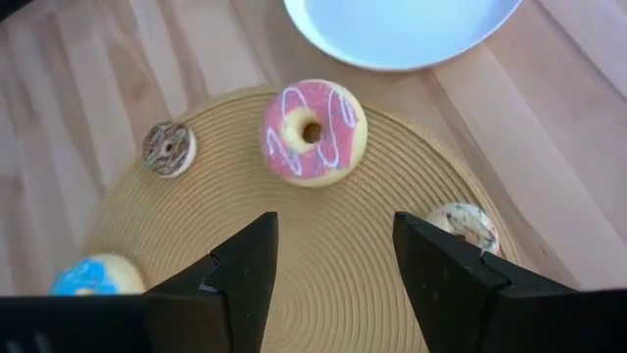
To face the white plate located at <382, 34> head-on, the hand should translate 47 mm to the right and 72 mm up.
The axial distance from the jaws to the white plate located at <382, 34> is 189 mm.
From the end effector fingertips to the beige plate located at <340, 308> it is 150 mm.
